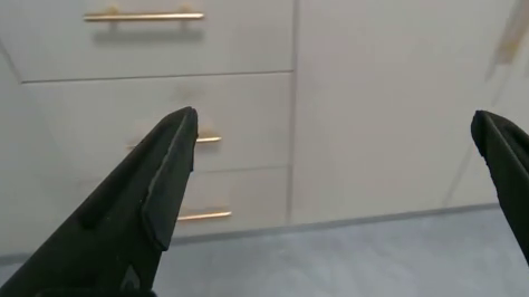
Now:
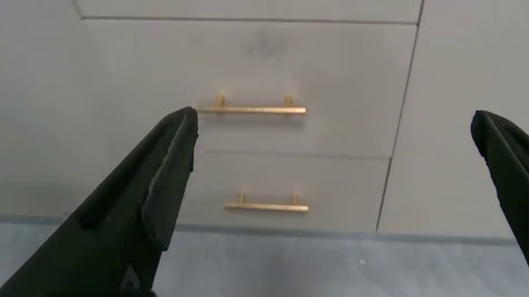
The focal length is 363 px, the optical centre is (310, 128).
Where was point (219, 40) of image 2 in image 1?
[143, 92]
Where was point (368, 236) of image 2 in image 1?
[283, 229]
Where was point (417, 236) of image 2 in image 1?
[322, 223]
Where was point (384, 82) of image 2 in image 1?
[276, 110]
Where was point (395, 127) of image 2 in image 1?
[290, 142]
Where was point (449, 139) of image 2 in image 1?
[331, 146]
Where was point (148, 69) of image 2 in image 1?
[83, 119]
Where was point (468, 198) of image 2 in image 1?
[355, 188]
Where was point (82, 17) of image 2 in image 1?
[21, 82]
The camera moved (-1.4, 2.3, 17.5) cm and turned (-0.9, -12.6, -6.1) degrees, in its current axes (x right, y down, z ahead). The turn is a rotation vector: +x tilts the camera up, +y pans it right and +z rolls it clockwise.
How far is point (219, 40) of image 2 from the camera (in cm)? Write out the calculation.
Same point in image 1: (143, 92)
Lens distortion: small
With the camera's turn undone = (143, 92) rotated by (0.9, 12.6, 6.1) degrees = (236, 77)
Disparity in y = 77 − 40 = 37 px
Pixels from centre = 77 − 128 = -51 px
Depth = (focal length × move down − pixels from centre × move ahead) ÷ disparity = (363 × 2.3 − (-51) × 17.5) ÷ 37 = (834.9 − (-892.5)) ÷ 37 = 1727.4 ÷ 37 = 46.7 cm
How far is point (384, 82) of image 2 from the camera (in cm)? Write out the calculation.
Same point in image 1: (276, 110)
Lens distortion: small
With the camera's turn undone = (276, 110) rotated by (0.9, 12.6, 6.1) degrees = (358, 105)
Disparity in x = 358 − 384 = -26 px
Pixels from centre = 358 − 310 = 48 px
Depth = (focal length × move right − pixels from centre × move ahead) ÷ disparity = (363 × (-1.4) − 48 × 17.5) ÷ (-26) = (-508.2 − 840) ÷ (-26) = -1348.2 ÷ (-26) = 51.9 cm
